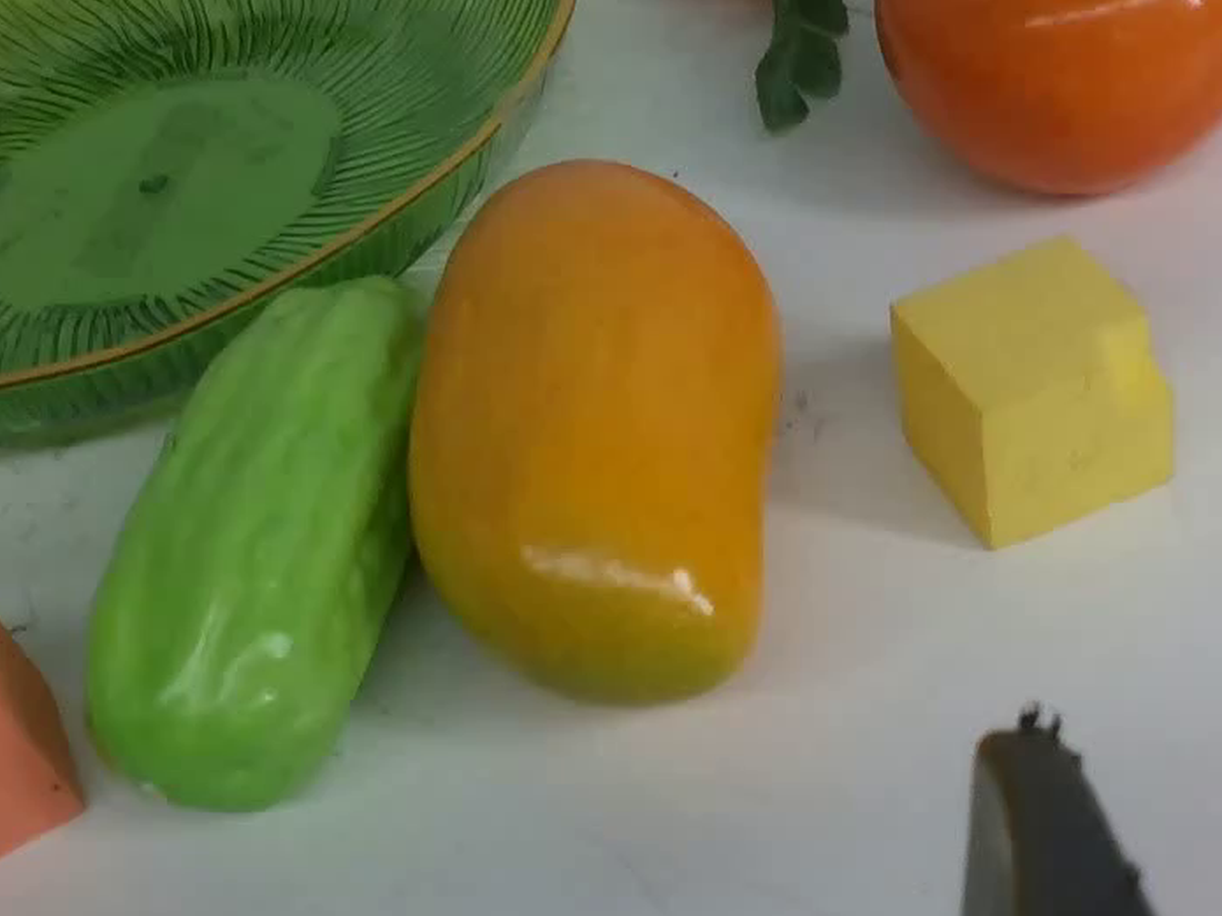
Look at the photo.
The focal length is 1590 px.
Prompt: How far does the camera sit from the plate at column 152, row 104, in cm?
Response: 45.9 centimetres

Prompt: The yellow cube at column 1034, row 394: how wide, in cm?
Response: 4.6 centimetres

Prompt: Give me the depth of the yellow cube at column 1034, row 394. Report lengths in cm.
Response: 25.8 centimetres

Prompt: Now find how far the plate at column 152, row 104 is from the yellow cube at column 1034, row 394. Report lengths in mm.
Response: 296 millimetres

